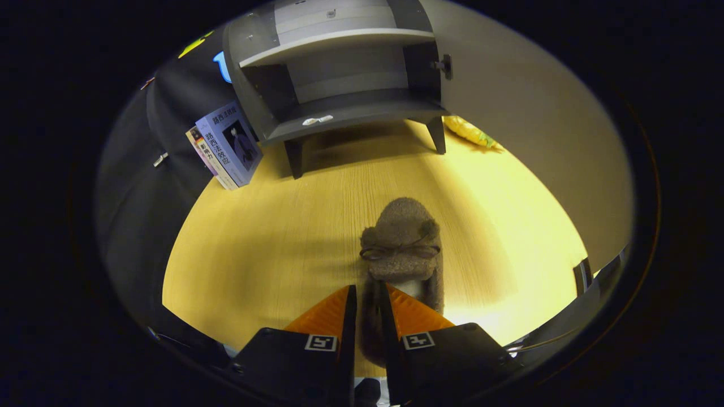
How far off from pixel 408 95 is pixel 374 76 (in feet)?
0.59

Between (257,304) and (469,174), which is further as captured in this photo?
(469,174)

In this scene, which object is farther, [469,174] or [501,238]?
[469,174]

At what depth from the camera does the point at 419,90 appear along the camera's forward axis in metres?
0.37

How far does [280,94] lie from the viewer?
1.058 ft

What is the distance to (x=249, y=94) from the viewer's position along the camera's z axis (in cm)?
19.9

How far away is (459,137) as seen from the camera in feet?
1.33

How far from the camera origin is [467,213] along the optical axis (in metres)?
0.26

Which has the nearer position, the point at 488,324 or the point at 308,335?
the point at 308,335

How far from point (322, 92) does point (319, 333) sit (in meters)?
0.62

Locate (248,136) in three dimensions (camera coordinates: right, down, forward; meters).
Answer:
(-0.345, -0.248, 0.416)

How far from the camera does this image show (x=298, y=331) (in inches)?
2.83

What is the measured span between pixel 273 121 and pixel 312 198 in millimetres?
202

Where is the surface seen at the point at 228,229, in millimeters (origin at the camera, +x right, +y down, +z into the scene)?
(-287, 45, 307)

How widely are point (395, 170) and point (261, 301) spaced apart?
34.7cm

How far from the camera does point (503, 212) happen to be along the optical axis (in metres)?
0.24

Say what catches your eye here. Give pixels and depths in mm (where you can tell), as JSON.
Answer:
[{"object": "table", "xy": [271, 249], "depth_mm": 265}, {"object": "shoe cabinet", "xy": [339, 73], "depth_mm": 396}, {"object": "fuzzy brown slipper", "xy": [403, 249]}]

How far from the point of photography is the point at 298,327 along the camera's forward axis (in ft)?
0.25
